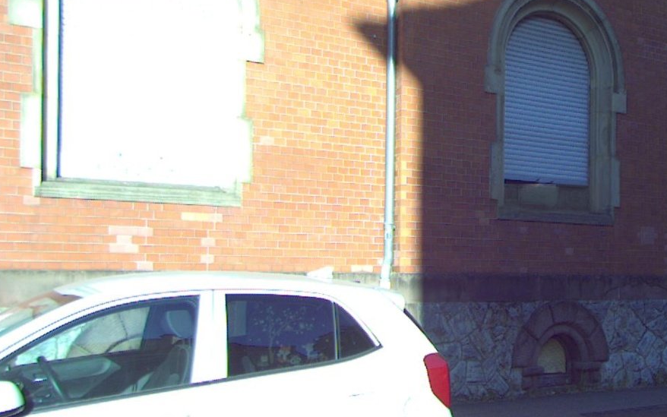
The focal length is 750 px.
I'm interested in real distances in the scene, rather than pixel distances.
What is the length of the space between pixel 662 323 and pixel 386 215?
419cm

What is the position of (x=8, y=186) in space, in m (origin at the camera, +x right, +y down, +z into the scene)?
(-2.69, -0.17, 6.70)

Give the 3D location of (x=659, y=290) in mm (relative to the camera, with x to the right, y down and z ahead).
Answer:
(4285, 1024, 9380)

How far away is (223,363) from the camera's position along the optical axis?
359 cm

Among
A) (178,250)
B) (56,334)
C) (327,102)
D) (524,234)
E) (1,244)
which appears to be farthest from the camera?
(524,234)

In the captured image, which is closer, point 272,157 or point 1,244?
point 1,244

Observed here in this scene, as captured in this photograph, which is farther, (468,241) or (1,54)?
(468,241)

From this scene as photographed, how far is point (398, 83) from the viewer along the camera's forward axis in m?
7.86

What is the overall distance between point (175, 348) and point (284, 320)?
570mm

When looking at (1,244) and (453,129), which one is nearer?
(1,244)

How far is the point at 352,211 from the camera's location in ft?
26.1

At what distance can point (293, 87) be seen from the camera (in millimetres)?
7758

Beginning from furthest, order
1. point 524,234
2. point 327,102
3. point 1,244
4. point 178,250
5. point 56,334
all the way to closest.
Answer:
1. point 524,234
2. point 327,102
3. point 178,250
4. point 1,244
5. point 56,334

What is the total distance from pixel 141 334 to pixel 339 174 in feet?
12.0

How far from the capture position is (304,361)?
3721mm

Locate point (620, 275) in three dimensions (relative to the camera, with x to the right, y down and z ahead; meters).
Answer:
(3.64, 0.81, 9.10)

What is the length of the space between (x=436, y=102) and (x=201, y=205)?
9.00ft

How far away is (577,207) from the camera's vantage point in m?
9.04

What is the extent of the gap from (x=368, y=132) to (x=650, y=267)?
4.27 metres

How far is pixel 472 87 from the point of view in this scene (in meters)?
8.45

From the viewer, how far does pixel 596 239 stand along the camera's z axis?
9.05 metres

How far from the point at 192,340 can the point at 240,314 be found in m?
0.26

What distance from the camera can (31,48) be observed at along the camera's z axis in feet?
22.5
